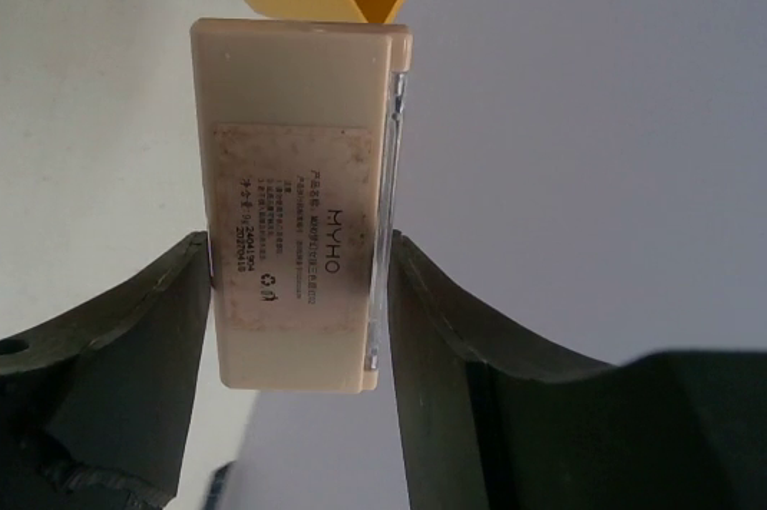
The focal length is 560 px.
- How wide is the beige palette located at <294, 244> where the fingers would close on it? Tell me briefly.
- The beige palette located at <294, 244> has a width of 4.3 centimetres.
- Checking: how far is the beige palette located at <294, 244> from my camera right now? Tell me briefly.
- The beige palette located at <294, 244> appears at a camera distance of 13.1 centimetres.
